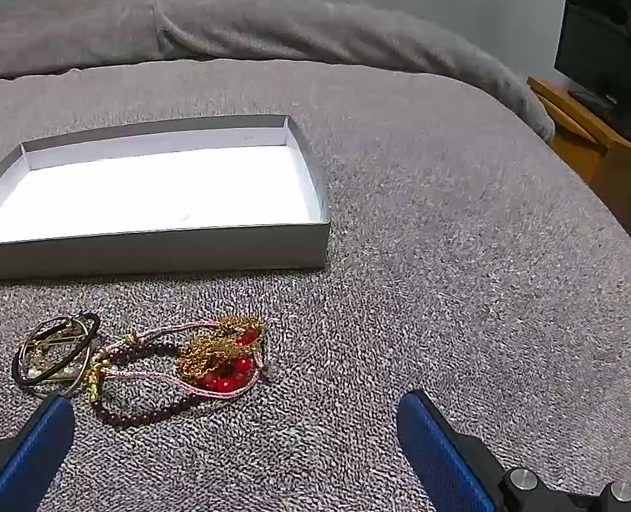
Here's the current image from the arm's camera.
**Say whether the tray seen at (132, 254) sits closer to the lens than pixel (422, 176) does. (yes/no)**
yes

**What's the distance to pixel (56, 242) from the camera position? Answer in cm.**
It's roughly 21.4 cm from the lens.

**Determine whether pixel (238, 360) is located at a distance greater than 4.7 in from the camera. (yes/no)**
yes

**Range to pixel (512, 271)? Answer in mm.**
It's roughly 289 mm from the lens.

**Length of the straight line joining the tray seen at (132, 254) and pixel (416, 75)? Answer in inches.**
Somewhere around 26.2 in.

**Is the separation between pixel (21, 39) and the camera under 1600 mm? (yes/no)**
yes

